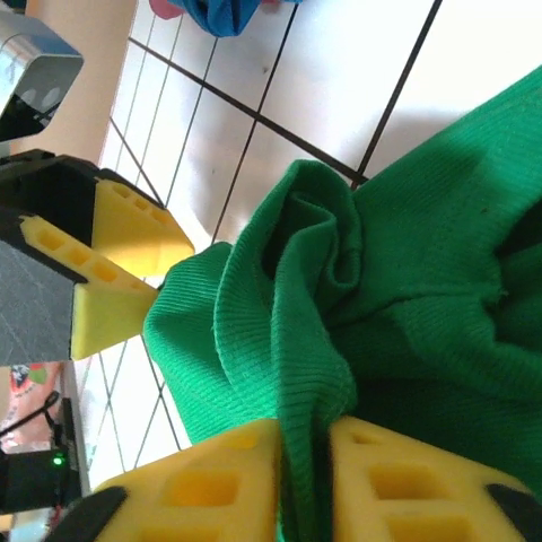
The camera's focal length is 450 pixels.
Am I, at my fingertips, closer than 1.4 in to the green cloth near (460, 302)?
no
